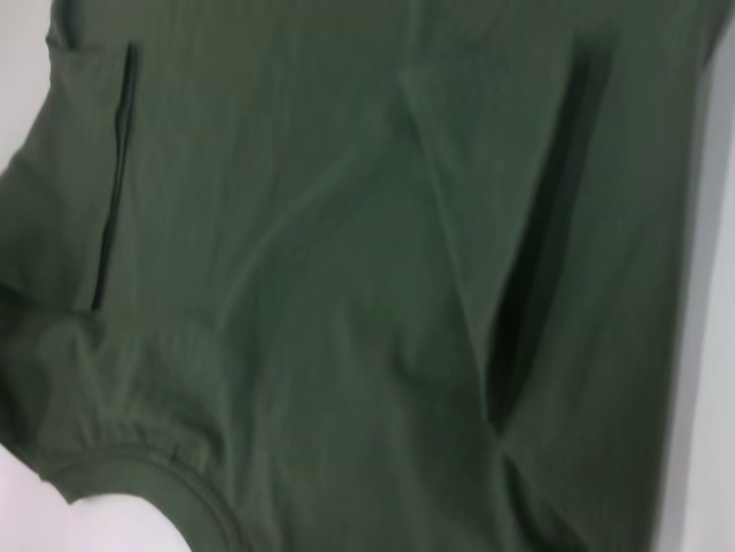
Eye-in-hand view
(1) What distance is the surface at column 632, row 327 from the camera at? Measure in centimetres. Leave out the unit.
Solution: 23.1
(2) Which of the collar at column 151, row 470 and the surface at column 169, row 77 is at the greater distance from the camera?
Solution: surface at column 169, row 77
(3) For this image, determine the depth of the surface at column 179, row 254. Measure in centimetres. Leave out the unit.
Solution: 39.6
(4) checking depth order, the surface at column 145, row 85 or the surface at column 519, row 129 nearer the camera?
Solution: surface at column 519, row 129
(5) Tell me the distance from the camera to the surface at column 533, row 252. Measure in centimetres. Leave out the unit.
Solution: 25.7
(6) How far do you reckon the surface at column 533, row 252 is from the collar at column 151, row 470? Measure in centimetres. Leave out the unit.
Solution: 24.2
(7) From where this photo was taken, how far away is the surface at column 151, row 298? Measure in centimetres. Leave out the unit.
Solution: 40.2
